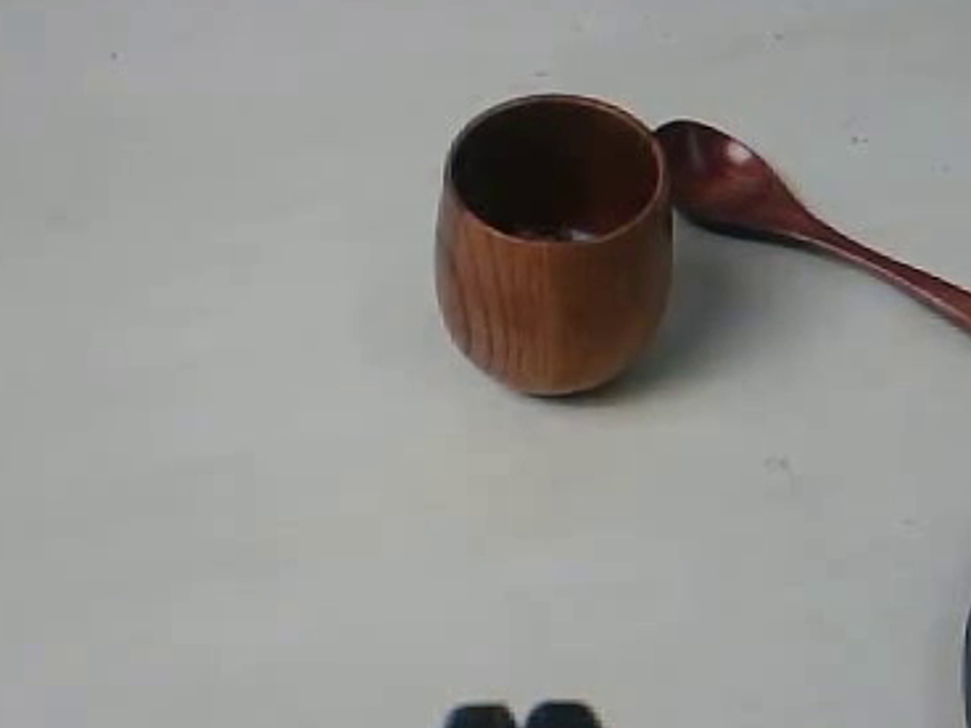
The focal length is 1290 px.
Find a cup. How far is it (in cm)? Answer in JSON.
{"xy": [552, 259], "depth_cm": 36.4}
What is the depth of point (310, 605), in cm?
38.5
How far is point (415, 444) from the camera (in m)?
0.42
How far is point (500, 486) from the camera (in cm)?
41.0
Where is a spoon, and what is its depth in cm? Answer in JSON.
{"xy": [729, 188], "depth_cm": 47.2}
